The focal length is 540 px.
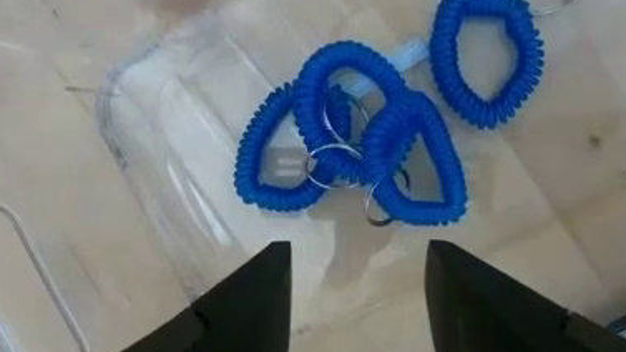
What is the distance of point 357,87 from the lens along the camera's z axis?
0.730 feet

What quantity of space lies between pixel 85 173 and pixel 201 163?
0.055 m

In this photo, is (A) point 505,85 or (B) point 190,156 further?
(B) point 190,156

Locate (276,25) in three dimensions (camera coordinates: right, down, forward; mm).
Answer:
(-16, -64, 229)

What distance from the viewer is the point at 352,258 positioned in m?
0.234

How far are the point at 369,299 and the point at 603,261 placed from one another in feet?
0.324

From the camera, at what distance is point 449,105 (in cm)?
22.4

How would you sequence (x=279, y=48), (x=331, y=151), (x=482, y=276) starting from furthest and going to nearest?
(x=279, y=48)
(x=331, y=151)
(x=482, y=276)

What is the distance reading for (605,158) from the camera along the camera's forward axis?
22.3 cm

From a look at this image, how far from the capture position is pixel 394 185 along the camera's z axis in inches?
8.47

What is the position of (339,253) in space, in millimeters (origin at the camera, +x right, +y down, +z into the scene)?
(11, 34, 234)

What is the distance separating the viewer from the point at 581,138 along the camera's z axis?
0.732 feet

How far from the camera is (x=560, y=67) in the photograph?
0.727ft

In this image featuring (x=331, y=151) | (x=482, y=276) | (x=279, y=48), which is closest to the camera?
(x=482, y=276)

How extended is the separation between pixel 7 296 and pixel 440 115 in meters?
0.215

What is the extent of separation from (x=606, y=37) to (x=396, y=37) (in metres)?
0.084

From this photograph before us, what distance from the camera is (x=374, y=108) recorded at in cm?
22.2

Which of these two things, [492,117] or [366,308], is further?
[366,308]

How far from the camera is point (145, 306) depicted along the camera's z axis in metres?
0.245

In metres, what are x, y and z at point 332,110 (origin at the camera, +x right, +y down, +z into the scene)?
(0.008, -0.026, 0.217)

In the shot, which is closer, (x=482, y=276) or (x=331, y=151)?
(x=482, y=276)

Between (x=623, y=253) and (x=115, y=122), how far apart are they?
0.225 m

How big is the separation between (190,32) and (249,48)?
1.09 inches
